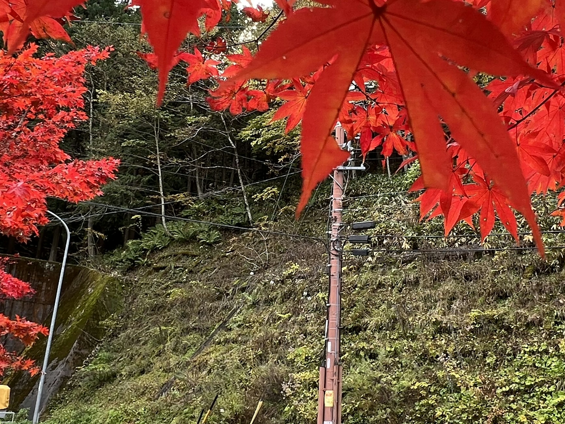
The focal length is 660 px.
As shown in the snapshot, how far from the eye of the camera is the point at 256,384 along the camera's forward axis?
30.9ft

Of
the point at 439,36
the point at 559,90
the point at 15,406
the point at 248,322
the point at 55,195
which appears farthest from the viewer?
the point at 15,406

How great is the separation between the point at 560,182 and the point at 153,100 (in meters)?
12.2

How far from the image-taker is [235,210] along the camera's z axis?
1457cm

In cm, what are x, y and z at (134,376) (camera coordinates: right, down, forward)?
(-252, 282, 1220)

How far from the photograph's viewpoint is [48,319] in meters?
14.9

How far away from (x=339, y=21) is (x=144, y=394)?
11.8 meters

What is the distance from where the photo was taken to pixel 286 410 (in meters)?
8.72

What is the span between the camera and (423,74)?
357mm

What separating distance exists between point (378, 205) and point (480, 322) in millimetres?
3669

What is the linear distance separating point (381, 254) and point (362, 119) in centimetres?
847

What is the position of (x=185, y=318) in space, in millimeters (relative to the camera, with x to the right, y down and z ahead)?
(-1743, 1909, 12669)

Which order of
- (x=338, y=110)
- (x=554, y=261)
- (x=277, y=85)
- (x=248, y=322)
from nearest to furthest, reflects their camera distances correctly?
1. (x=338, y=110)
2. (x=277, y=85)
3. (x=554, y=261)
4. (x=248, y=322)

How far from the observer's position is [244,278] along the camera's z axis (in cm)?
1255

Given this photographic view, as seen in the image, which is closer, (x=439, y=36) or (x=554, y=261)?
(x=439, y=36)

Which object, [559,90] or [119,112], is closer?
[559,90]

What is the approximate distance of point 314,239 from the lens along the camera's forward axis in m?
12.2

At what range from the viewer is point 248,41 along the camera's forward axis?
555cm

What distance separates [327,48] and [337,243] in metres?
7.82

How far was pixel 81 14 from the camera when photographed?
13316 mm

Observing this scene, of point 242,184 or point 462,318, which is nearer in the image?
point 462,318

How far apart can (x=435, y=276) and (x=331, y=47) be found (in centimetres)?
919

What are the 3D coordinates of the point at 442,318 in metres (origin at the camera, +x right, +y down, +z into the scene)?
(2.04, 1.33, 8.35)
